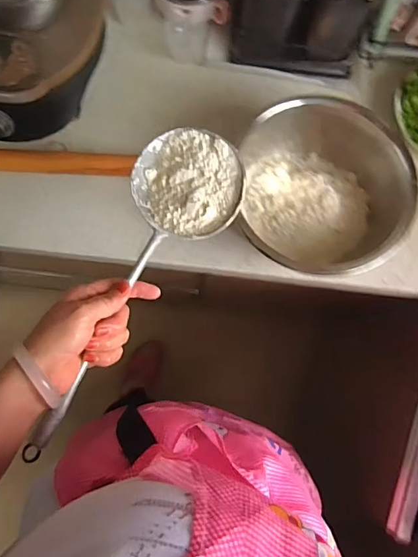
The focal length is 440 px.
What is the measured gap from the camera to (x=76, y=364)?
41.2cm

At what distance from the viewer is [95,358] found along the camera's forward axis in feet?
1.39

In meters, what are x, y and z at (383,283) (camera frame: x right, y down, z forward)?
(0.254, 0.003, 0.676)

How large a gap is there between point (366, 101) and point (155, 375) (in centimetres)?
96.7

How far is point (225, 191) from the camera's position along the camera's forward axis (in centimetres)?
46.8

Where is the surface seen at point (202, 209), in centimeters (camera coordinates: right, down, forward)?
(-1.0, -7.6, 46.6)

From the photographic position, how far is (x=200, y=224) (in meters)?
0.47

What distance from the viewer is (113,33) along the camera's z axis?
2.295 feet

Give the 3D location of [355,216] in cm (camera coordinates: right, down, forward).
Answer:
(21.0, -9.5, 66.2)

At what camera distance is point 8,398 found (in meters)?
0.37

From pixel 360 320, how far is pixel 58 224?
95.3 cm

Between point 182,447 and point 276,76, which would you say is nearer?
point 182,447

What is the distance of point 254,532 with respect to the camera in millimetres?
257

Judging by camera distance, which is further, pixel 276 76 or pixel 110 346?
pixel 276 76

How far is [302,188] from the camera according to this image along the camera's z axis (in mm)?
653

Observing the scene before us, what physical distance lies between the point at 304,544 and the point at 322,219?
461mm

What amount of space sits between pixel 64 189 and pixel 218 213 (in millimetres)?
338

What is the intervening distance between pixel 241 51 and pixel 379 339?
2.982 feet

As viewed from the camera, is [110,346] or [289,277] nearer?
[110,346]

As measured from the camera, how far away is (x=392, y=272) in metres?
0.68

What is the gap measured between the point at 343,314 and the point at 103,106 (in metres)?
0.94
